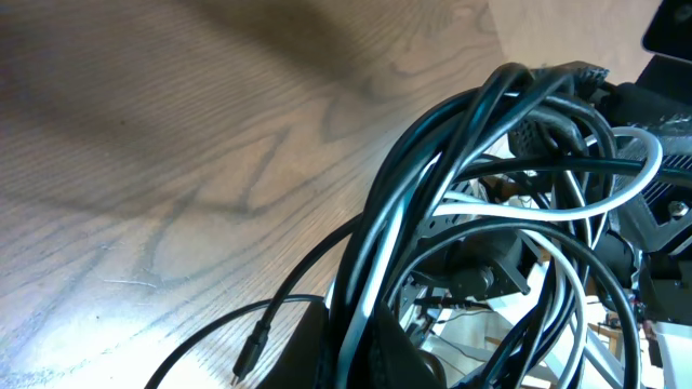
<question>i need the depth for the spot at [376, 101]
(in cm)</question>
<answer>47.9 cm</answer>
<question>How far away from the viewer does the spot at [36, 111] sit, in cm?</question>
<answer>23.9 cm</answer>
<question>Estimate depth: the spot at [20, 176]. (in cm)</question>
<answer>23.2 cm</answer>
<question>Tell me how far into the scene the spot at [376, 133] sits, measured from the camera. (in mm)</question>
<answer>476 mm</answer>
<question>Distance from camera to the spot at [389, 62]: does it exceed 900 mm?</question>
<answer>no</answer>
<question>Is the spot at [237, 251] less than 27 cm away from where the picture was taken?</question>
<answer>no</answer>
